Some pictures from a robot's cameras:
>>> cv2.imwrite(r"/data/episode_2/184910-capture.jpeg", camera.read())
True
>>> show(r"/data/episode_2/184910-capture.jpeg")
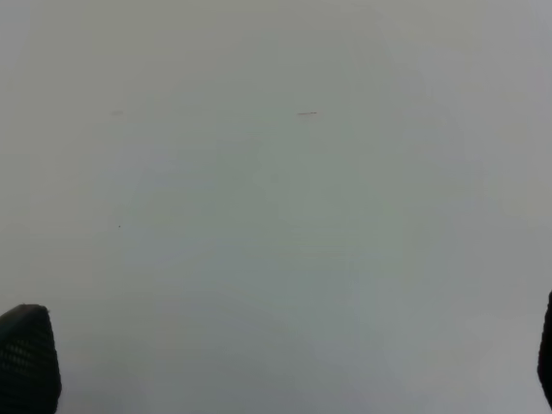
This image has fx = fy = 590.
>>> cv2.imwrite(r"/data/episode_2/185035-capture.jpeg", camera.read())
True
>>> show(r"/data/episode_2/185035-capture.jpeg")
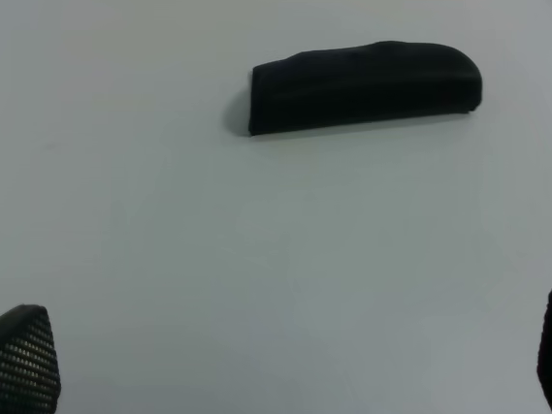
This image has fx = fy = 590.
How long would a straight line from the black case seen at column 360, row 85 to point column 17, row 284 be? 274 millimetres
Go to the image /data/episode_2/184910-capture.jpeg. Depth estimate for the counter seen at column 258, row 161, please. 428 millimetres
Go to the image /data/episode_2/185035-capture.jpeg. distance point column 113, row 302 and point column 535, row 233 288 millimetres
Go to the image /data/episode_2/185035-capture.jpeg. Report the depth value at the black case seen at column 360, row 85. 438 millimetres
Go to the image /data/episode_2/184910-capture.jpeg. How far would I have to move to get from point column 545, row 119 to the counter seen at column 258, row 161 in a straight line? 216 millimetres
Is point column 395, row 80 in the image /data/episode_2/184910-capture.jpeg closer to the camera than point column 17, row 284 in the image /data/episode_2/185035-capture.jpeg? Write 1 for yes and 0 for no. 0
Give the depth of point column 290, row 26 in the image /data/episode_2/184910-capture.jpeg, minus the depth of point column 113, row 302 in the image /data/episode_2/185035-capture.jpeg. 112 millimetres
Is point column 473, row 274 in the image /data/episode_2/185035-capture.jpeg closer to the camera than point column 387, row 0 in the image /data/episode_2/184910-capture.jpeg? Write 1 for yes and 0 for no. 1
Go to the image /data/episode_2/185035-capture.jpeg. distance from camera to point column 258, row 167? 442 millimetres
